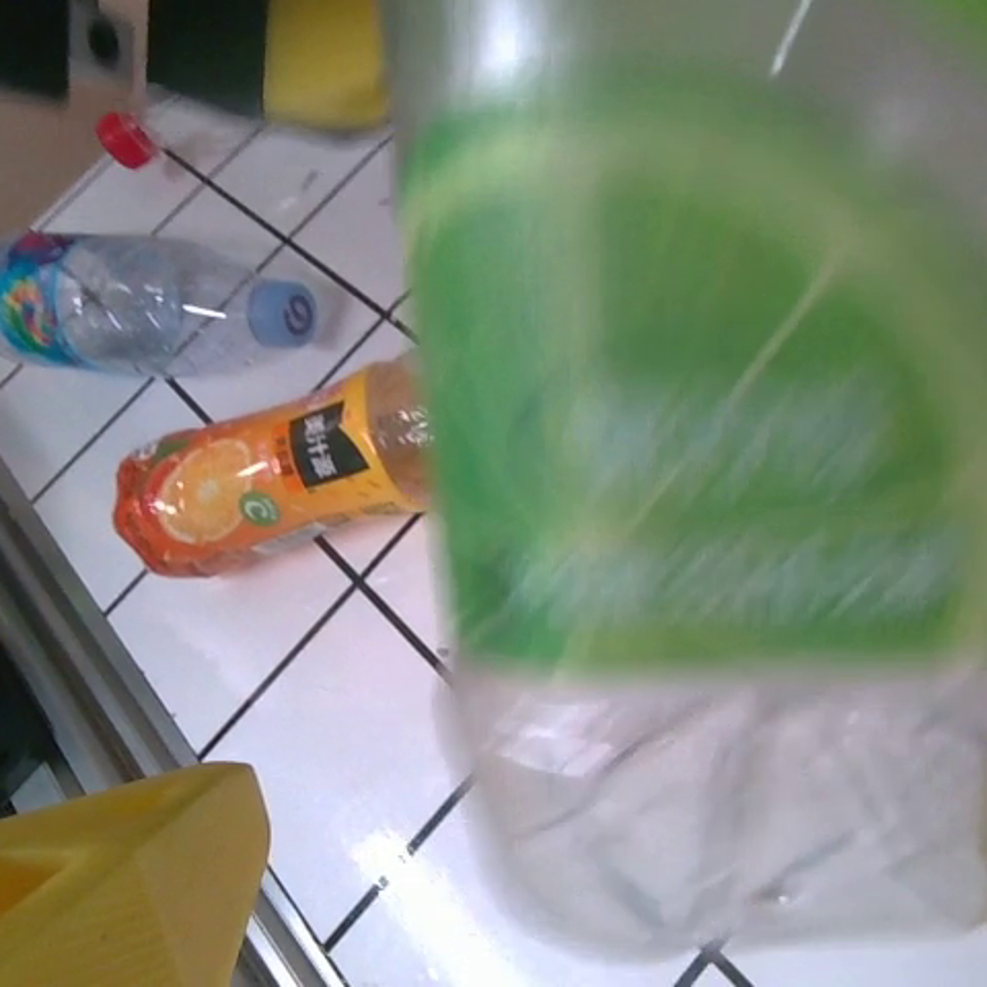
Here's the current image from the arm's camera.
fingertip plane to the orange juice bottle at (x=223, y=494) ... 8.5 inches
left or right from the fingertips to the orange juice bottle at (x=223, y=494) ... left
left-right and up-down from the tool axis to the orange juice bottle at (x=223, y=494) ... 5.9 inches to the left, 2.6 inches down
